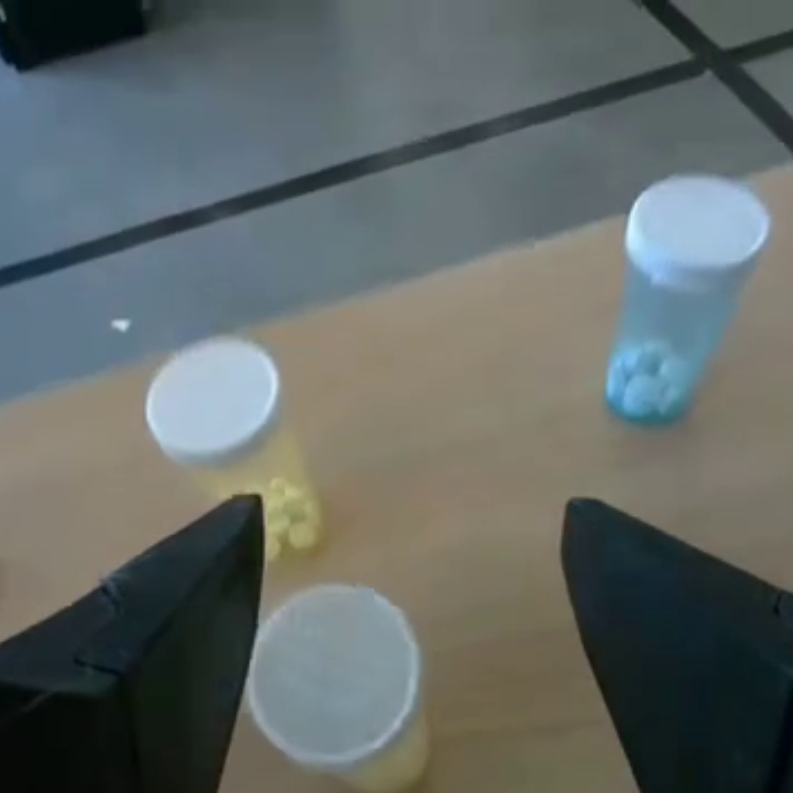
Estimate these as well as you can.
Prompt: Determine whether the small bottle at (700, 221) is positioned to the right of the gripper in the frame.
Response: Yes.

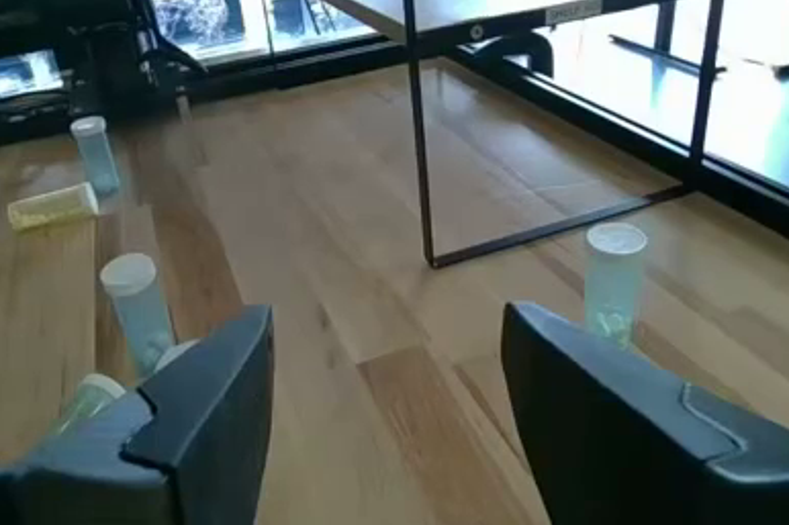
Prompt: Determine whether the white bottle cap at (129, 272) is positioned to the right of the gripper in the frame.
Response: No.

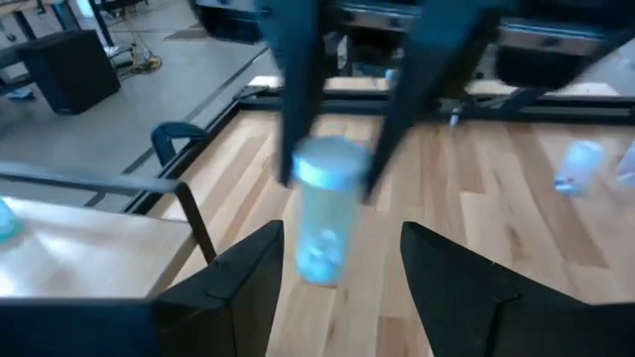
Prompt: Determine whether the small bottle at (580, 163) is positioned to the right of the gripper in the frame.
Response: Yes.

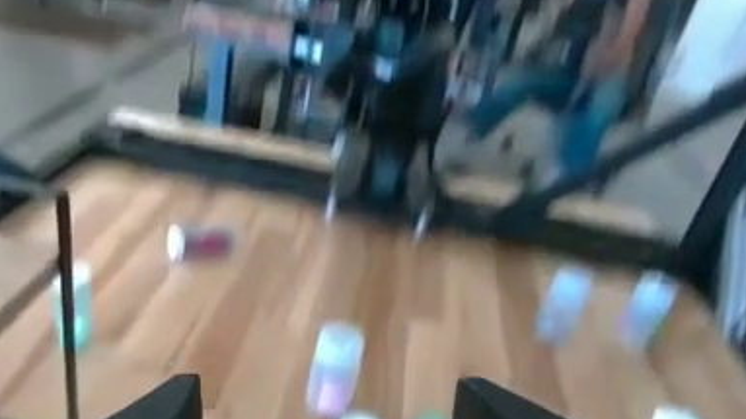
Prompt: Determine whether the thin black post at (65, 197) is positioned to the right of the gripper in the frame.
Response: No.

